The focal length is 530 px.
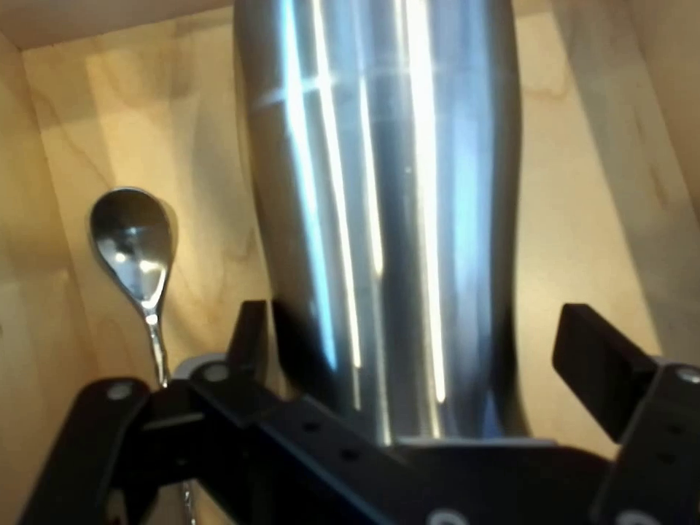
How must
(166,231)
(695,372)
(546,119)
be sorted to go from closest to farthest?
(695,372) → (166,231) → (546,119)

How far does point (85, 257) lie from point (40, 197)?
27 millimetres

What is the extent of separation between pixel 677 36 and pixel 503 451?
194 millimetres

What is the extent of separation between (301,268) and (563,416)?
131 millimetres

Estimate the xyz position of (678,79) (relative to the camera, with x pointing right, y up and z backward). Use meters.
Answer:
(0.127, 0.071, -0.219)

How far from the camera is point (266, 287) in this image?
19.8cm

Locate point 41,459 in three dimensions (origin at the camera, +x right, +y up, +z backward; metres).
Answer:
(-0.077, -0.049, -0.127)

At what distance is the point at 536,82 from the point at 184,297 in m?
0.16

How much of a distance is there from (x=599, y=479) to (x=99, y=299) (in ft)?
0.55

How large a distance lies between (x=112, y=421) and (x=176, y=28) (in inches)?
6.36

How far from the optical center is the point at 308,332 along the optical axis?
145 mm

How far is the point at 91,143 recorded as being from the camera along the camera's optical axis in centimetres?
19.3

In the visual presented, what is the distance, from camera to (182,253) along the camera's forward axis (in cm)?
19.4

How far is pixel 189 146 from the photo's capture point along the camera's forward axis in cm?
19.8

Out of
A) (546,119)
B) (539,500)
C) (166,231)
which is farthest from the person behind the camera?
(546,119)

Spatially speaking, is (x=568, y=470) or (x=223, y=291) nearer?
(x=568, y=470)

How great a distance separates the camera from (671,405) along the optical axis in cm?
10.6

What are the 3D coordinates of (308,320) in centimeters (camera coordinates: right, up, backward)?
(-1.2, -1.6, -14.4)

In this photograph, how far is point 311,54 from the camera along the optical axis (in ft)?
0.43

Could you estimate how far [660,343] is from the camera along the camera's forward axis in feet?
0.73

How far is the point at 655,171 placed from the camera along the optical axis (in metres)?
0.23

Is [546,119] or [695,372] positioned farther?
[546,119]

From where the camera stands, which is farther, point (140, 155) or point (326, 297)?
point (140, 155)
